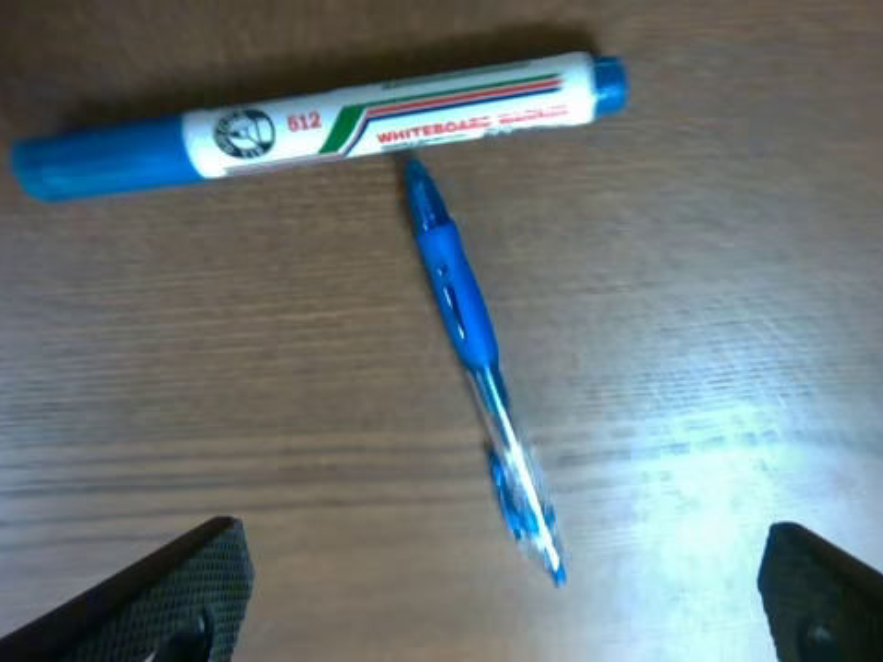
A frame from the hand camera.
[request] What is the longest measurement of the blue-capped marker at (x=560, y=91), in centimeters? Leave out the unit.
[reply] 14.0
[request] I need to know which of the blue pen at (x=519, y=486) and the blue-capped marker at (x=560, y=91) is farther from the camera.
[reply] blue pen
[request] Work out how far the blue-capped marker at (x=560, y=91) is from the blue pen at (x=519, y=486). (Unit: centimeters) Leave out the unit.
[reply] 11.6
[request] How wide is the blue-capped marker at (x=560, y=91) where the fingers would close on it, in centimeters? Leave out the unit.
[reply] 1.5
